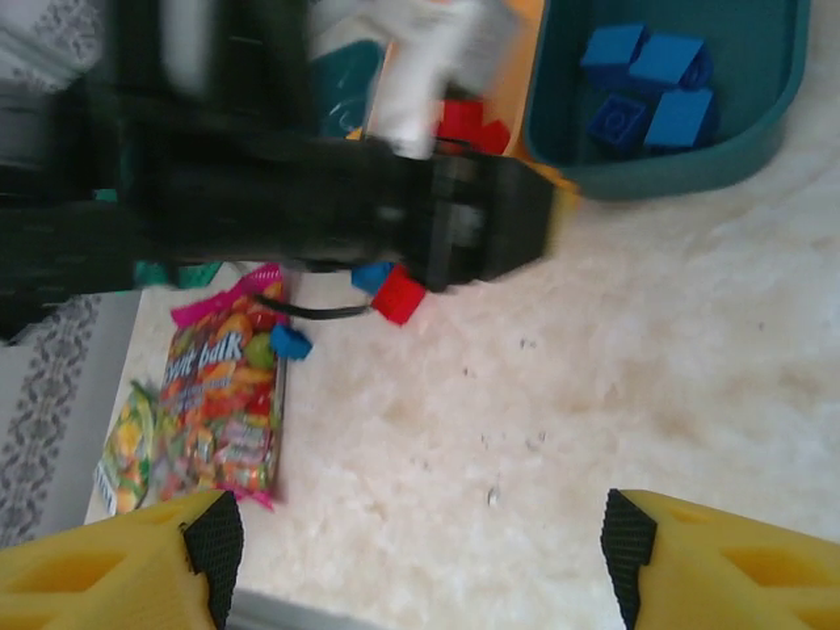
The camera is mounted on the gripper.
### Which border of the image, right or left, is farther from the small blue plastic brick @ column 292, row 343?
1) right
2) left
1

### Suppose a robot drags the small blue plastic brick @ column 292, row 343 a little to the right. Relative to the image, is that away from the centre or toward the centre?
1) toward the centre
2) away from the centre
1

